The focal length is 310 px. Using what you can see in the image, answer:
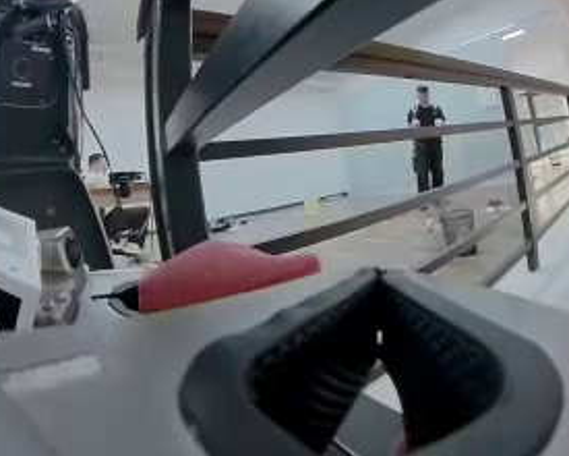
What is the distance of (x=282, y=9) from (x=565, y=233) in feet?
6.363

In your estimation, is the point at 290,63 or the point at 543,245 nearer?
the point at 290,63

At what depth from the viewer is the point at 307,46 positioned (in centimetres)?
9.4

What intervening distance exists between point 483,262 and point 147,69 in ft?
6.346

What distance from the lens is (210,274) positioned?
0.649ft

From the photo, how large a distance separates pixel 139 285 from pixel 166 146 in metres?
0.180

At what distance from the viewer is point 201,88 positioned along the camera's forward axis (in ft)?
0.592

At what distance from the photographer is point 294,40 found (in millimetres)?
89

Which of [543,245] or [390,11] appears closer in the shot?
[390,11]

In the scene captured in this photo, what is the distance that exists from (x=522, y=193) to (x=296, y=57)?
132.0 cm

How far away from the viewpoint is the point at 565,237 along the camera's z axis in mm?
1265

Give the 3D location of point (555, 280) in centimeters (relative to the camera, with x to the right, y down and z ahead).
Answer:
(100.6, 28.8, 96.8)

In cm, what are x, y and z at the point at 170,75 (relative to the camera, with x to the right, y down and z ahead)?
(-13.3, -15.5, 32.1)

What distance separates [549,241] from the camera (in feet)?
4.240

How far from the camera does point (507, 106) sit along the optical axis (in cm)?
96.7

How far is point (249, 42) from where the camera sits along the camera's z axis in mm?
111
